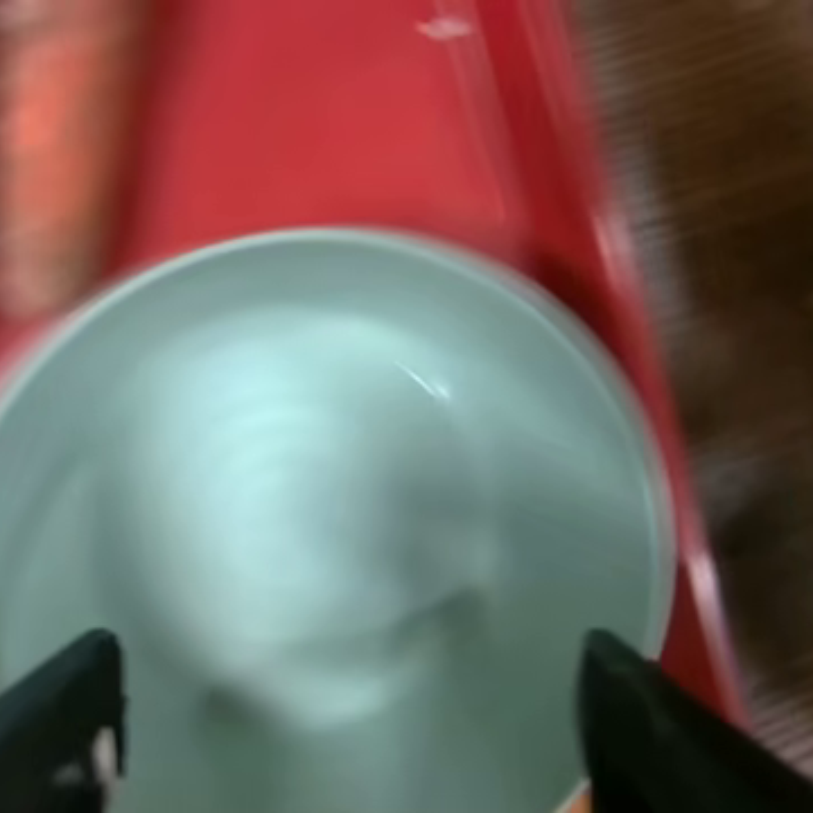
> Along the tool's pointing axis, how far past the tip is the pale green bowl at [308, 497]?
I'd say 6 cm.
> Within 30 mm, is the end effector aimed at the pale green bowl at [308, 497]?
yes
